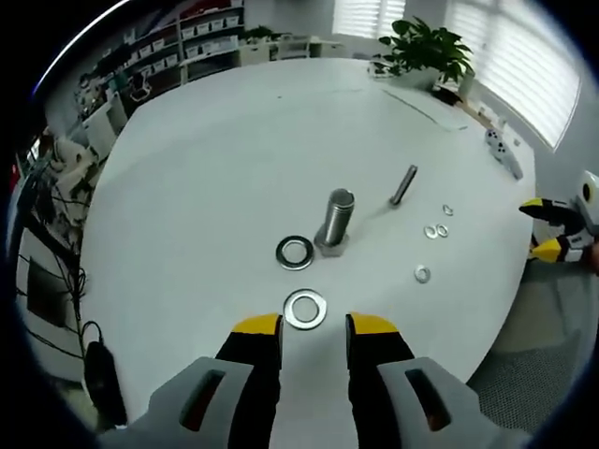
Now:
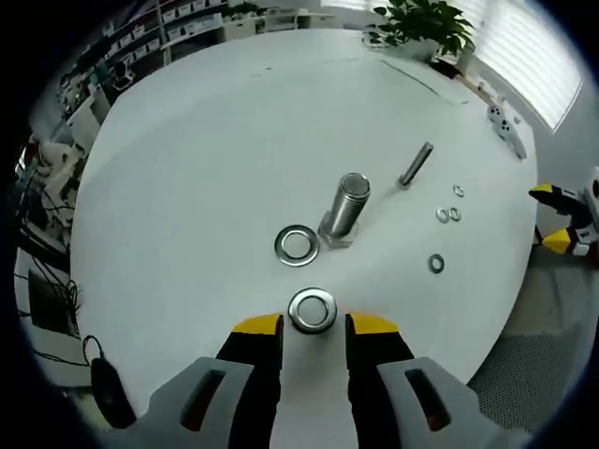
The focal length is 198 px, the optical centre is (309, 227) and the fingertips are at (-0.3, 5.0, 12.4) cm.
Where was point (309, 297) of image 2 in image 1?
[302, 298]
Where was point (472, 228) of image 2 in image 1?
[460, 245]
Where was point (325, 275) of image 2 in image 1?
[319, 279]
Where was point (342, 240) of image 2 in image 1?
[334, 249]
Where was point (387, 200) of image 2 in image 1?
[378, 218]
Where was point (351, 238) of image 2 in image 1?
[342, 247]
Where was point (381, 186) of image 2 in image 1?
[372, 206]
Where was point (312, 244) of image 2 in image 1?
[308, 252]
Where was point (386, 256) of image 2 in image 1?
[374, 266]
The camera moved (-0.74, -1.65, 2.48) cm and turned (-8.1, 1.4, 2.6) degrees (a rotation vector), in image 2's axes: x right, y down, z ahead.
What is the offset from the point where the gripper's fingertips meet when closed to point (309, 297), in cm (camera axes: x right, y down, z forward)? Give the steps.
Same point in image 1: (302, 298)
Lens distortion: small
Without the rotation = (302, 298) rotated by (8.1, -1.4, -2.6) degrees = (300, 268)
Shift in y = 268 − 297 = -29 px
Pixels from centre = 268 − 227 = 41 px
Depth = (focal length × move down − pixels from centre × move ahead) ÷ shift = (198 × (-1.65) − 41 × 2.48) ÷ (-29) = (-326.7 − 101.68) ÷ (-29) = -428.38 ÷ (-29) = 14.8 cm
Right of the camera ≈ 0.0 cm
Down from the camera ≈ 5.5 cm
Offset = (right, down, depth) − fingertips = (0.0, 5.5, 14.8) − (-0.3, 5.0, 12.4) = (0.3, 0.5, 2.4) cm
Would the fingertips close on that exact spot? no
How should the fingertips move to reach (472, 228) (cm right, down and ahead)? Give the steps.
Same point in image 1: (460, 245)
Lens distortion: too large to triangulate
Estimated depth ≈ 18.0 cm
Right of the camera ≈ 19.6 cm
Down from the camera ≈ 0.1 cm
Offset = (right, down, depth) − fingertips = (19.6, 0.1, 18.0) − (-0.3, 5.0, 12.4) = (19.9, -4.9, 5.6) cm
Would the fingertips close on that exact spot? no
